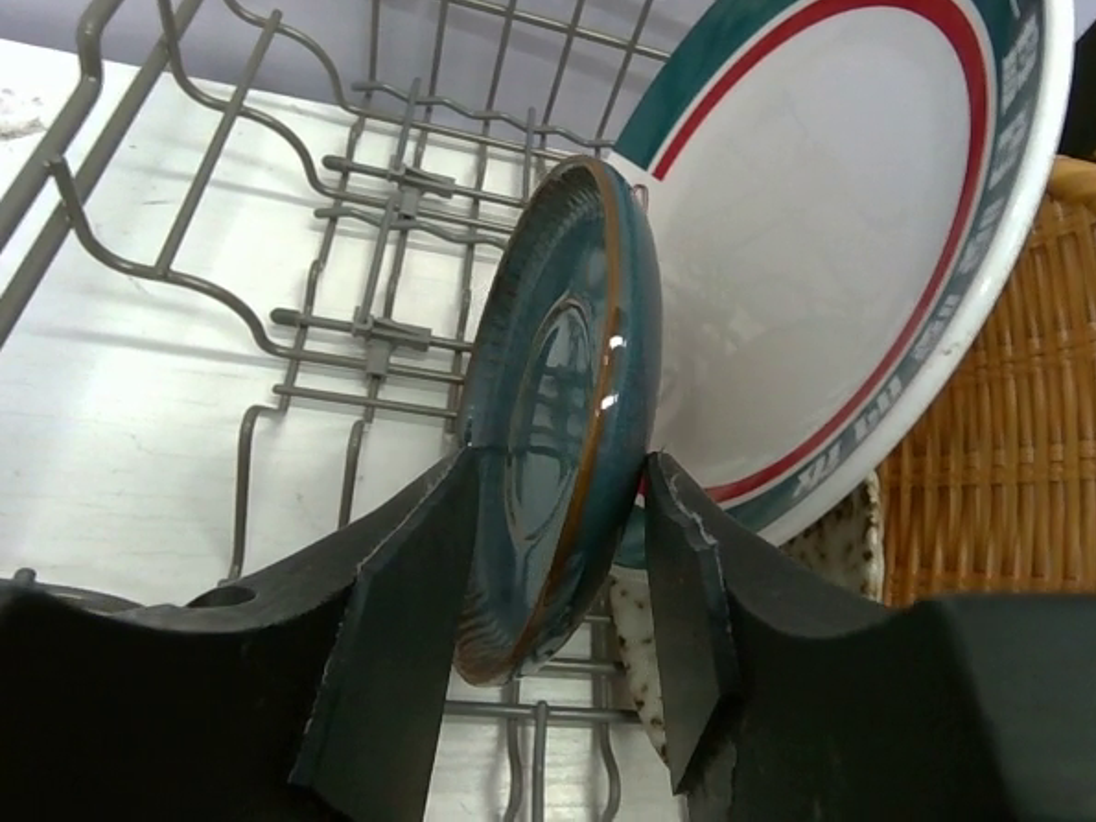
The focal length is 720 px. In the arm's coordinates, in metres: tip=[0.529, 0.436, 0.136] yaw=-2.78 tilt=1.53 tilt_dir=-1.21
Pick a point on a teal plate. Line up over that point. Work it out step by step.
Teal plate: pixel (562, 375)
Where the gripper would land: (559, 470)
Gap right in the image ≈ 0.004 m
Gap up in the image ≈ 0.045 m
Image right, in the arm's axes = (cos(yaw), sin(yaw)) = (cos(-2.78), sin(-2.78)) = (-0.935, -0.354)
Image up, in the arm's axes = (-sin(yaw), cos(yaw)) = (0.354, -0.935)
Move = gap right × image right + gap up × image up = 0.004 × (-0.935, -0.354) + 0.045 × (0.354, -0.935) = (0.012, -0.043) m
Target = tip + move = (0.529, 0.436) + (0.012, -0.043) = (0.541, 0.393) m
Length of the move = √(0.012² + (-0.043)²) = 0.045 m
Lined up already (within 0.02 m)? 0.045 ≥ 0.02, so no
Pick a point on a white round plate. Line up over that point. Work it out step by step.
White round plate: pixel (840, 144)
Where the gripper would land: (559, 470)
Gap right in the image ≈ 0.066 m
Gap up in the image ≈ 0.092 m
Image right, in the arm's axes = (cos(yaw), sin(yaw)) = (cos(-2.78), sin(-2.78)) = (-0.935, -0.354)
Image up, in the arm's axes = (-sin(yaw), cos(yaw)) = (0.354, -0.935)
Move = gap right × image right + gap up × image up = 0.066 × (-0.935, -0.354) + 0.092 × (0.354, -0.935) = (-0.029, -0.109) m
Target = tip + move = (0.529, 0.436) + (-0.029, -0.109) = (0.500, 0.327) m
Length of the move = √((-0.029)² + (-0.109)²) = 0.113 m
Lined up already (within 0.02 m)? 0.113 ≥ 0.02, so no
